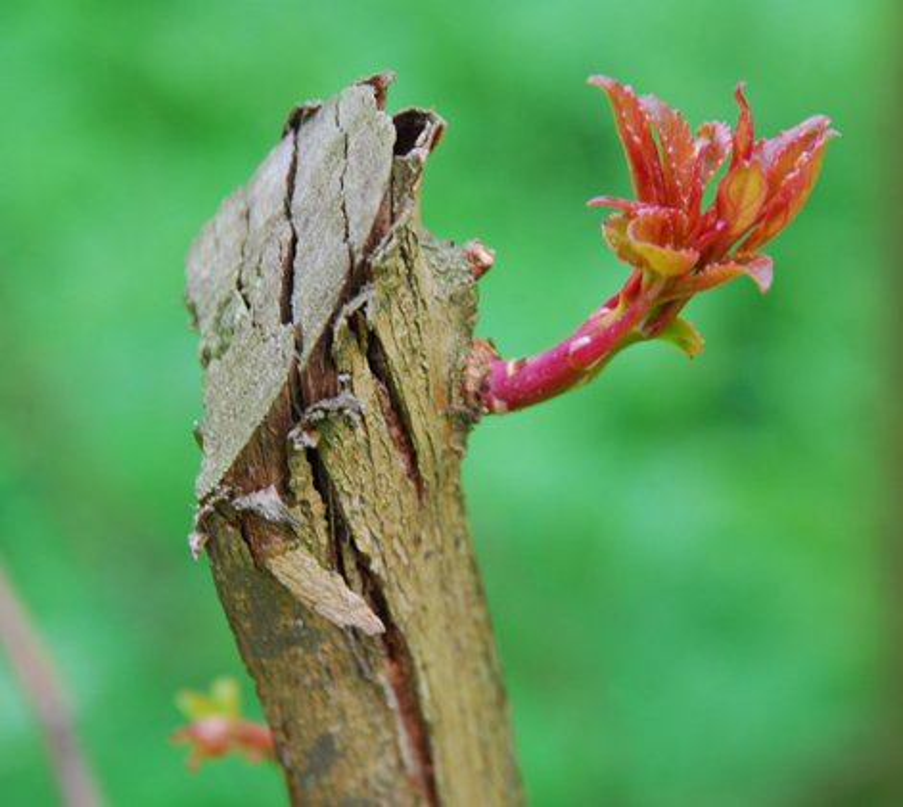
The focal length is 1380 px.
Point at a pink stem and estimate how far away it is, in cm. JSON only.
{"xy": [564, 357], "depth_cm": 11.5}
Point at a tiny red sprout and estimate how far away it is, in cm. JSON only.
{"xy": [671, 236], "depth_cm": 10.8}
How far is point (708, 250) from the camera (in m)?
0.110
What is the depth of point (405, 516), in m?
0.120
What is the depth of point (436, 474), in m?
0.121
